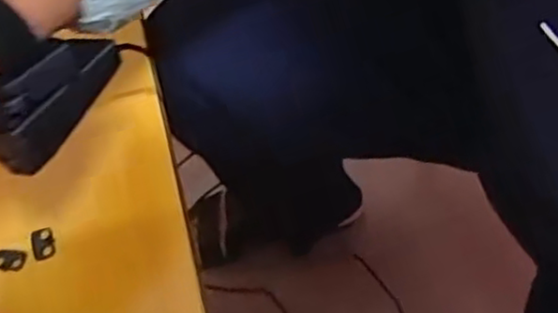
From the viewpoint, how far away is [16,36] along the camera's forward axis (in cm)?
30.0

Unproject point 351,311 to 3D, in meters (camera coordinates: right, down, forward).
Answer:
(0.087, 0.184, 0.814)

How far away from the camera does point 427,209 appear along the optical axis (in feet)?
2.697

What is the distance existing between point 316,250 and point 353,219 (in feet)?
0.198

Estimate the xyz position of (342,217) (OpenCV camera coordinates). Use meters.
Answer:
(0.082, 0.078, 0.875)

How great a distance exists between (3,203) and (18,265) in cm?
3.6

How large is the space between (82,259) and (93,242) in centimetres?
1.1

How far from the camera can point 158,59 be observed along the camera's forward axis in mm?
445

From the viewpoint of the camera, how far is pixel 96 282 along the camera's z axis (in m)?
0.398

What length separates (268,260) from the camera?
2.871 ft

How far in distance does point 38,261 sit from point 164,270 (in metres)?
0.068

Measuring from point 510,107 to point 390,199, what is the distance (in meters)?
0.448

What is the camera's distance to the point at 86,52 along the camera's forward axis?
1.074 feet

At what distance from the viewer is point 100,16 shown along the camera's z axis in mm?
318

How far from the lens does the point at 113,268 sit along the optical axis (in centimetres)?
40.1

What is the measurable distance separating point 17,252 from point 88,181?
54 millimetres

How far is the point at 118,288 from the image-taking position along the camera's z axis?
1.306 ft

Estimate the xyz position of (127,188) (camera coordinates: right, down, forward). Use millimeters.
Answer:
(-89, 19, 416)
